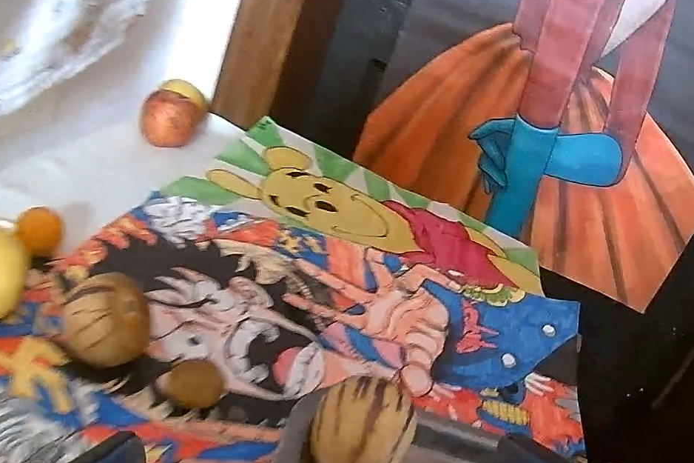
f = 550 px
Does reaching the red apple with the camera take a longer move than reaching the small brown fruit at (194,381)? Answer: Yes
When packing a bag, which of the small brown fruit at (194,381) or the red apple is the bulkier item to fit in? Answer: The red apple
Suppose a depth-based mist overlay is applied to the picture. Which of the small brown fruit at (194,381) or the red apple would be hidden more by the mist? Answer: The red apple
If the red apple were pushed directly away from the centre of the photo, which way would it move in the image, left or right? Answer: Left
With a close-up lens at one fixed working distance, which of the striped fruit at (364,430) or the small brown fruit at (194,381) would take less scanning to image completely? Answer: The small brown fruit
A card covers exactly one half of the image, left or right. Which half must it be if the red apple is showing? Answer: Right
